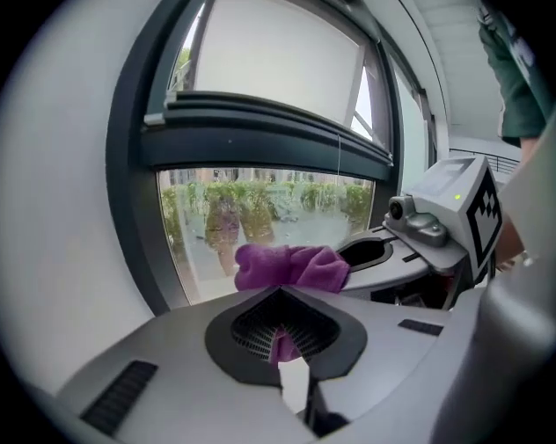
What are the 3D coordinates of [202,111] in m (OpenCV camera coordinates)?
(-0.132, -0.194, 0.173)

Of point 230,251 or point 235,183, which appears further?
point 230,251

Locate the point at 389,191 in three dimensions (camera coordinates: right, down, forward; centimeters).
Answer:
(54.7, -15.1, 53.2)

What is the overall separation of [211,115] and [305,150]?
221 mm

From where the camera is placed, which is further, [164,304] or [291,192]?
[291,192]

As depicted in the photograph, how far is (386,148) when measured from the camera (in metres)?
0.460

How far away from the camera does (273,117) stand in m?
0.239

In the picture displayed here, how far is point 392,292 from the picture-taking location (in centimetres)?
6.9

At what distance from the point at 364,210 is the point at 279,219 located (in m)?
0.505

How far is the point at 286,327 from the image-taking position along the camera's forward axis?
9.4 cm

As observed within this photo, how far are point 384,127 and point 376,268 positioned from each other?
73.1cm

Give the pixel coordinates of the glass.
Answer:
[278, 217]

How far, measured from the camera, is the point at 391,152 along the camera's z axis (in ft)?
1.492

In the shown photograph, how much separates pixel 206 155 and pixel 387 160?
0.661m

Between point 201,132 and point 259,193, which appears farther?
point 259,193

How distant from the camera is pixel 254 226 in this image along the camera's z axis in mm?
388

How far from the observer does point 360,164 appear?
16.13 inches

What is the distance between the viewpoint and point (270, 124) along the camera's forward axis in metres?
0.241
